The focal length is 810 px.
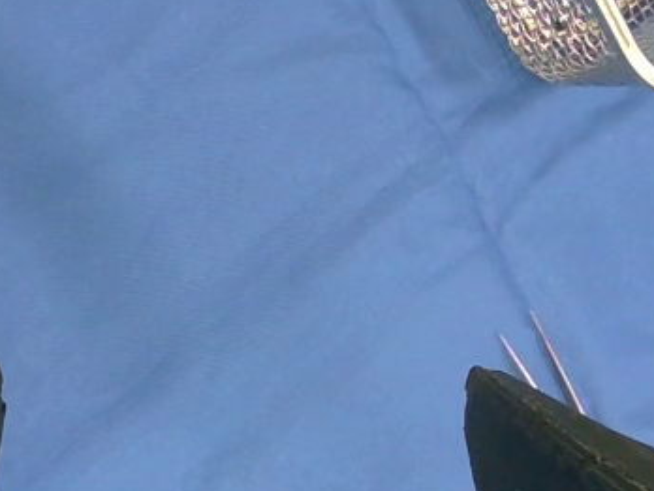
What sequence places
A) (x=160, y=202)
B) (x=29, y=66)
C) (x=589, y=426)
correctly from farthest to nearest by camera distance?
1. (x=160, y=202)
2. (x=29, y=66)
3. (x=589, y=426)

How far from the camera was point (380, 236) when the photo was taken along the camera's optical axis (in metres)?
0.330

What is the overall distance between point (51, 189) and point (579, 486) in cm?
22.2

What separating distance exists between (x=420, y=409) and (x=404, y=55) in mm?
145

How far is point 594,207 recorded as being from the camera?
0.372 m

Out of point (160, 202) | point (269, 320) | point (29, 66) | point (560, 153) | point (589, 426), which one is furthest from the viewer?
point (560, 153)

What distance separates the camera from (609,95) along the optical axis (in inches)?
14.58

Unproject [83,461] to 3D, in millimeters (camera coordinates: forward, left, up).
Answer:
(288, 90, -79)

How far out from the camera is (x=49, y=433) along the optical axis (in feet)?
0.925

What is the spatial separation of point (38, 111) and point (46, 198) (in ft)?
0.097

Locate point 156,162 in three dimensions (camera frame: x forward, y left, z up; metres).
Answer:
(0.291, 0.062, 0.030)

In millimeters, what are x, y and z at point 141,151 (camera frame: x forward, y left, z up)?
(288, 67, 34)

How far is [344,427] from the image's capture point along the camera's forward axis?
0.331 metres

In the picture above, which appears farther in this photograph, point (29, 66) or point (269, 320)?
point (269, 320)

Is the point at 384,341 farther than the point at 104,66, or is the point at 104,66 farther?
the point at 384,341

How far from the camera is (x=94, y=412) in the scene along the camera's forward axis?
288mm

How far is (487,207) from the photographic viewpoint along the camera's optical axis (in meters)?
0.349

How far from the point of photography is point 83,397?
286mm

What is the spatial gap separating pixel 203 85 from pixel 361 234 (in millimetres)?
85

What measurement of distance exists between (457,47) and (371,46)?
0.039m

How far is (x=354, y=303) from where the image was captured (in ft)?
1.076

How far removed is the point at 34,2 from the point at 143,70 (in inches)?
1.68

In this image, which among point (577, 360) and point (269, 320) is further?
point (577, 360)
